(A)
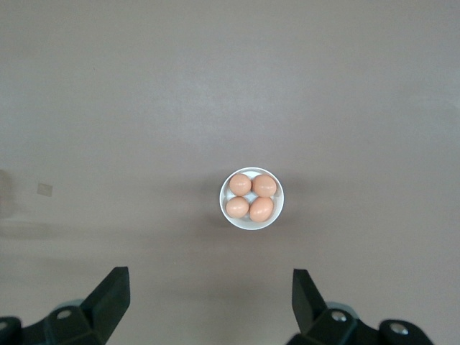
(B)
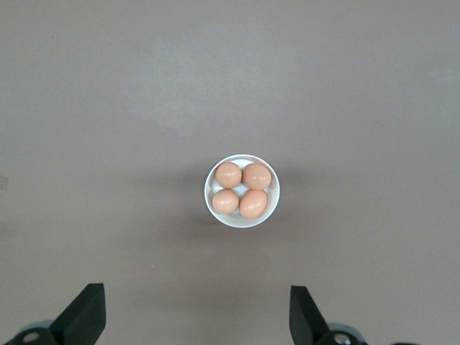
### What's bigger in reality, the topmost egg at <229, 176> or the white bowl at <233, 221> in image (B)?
The white bowl.

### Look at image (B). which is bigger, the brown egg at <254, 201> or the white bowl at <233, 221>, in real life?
The white bowl.

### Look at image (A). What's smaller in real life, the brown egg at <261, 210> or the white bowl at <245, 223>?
The brown egg.

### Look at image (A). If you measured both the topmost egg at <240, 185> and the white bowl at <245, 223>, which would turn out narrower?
The topmost egg.

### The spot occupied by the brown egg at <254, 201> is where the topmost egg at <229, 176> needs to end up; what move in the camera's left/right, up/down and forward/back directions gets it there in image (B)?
Right: 40 mm, then down: 40 mm, then forward: 10 mm.

